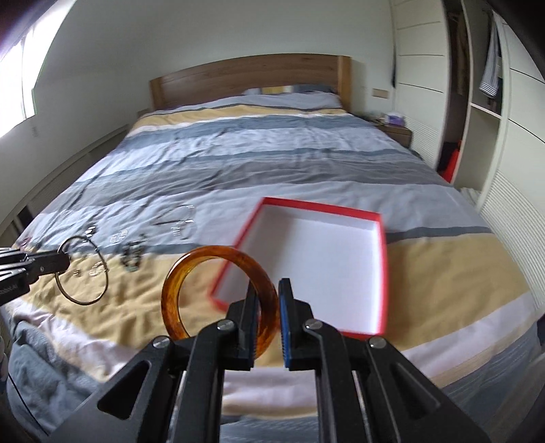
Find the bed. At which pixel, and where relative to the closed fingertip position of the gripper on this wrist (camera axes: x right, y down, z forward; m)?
(273, 164), offset (0.008, -0.222, 0.445)

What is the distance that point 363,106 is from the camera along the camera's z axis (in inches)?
62.63

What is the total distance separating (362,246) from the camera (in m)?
0.309

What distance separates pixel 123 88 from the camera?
1403 millimetres

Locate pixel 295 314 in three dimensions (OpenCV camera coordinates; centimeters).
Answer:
(1.1, 3.6, 8.3)

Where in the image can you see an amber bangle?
(177, 273)

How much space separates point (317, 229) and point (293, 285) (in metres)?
0.112

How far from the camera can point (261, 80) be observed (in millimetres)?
1460

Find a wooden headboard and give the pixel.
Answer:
(252,78)

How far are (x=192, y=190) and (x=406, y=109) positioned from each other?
1.924 meters

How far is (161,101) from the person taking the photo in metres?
1.548

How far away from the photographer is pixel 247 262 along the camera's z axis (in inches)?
4.23

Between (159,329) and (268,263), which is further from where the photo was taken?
(268,263)

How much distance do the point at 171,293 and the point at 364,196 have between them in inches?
16.29

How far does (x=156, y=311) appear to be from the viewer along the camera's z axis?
0.243 m

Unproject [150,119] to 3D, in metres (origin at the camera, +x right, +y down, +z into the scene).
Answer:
(-0.937, -0.859, 1.279)

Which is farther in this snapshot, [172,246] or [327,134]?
[327,134]

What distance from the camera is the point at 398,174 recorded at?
492mm

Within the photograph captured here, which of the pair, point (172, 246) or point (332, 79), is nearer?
point (172, 246)

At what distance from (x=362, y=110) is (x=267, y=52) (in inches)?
40.63
